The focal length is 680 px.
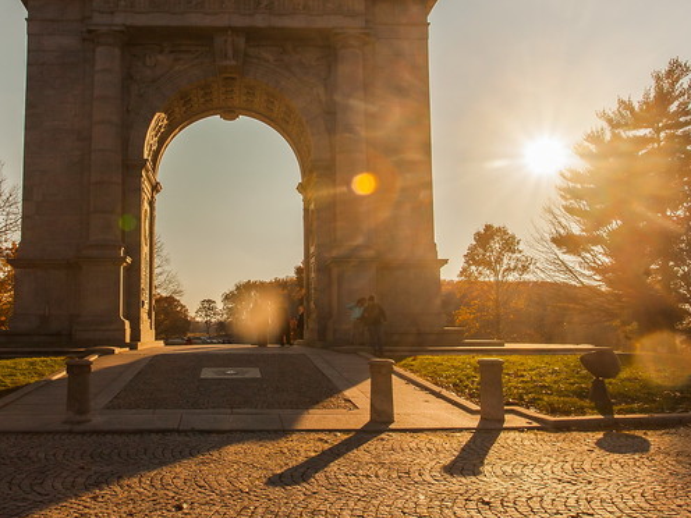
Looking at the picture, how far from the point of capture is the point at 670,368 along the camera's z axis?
19437mm

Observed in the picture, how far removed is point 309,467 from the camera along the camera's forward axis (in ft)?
25.9

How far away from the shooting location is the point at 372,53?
27.8m

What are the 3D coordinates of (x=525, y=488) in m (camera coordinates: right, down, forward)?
(1.76, 2.28, 7.34)

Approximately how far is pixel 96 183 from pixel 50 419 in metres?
15.6

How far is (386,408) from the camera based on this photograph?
10.9 meters

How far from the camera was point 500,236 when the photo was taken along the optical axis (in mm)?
58517

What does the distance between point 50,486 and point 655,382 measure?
44.0 ft

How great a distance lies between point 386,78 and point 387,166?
3.68 m

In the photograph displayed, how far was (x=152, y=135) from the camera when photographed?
1061 inches

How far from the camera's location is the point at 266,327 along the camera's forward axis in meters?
32.2

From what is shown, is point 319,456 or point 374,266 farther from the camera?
point 374,266

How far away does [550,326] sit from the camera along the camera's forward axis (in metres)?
68.0

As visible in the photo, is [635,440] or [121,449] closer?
[121,449]

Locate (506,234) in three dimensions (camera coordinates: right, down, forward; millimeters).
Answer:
(12886, -2124, 58617)

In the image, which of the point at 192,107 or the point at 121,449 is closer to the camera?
the point at 121,449

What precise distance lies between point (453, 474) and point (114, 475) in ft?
12.1

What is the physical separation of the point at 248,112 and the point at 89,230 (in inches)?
404

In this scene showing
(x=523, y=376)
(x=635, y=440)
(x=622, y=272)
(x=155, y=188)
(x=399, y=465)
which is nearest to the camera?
(x=399, y=465)

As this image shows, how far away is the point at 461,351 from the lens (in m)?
23.7

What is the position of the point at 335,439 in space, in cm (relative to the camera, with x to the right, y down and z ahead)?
(-18, 249, 969)

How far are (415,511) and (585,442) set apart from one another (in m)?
4.53

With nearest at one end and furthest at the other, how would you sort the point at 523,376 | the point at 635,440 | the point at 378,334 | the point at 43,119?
the point at 635,440 < the point at 523,376 < the point at 378,334 < the point at 43,119
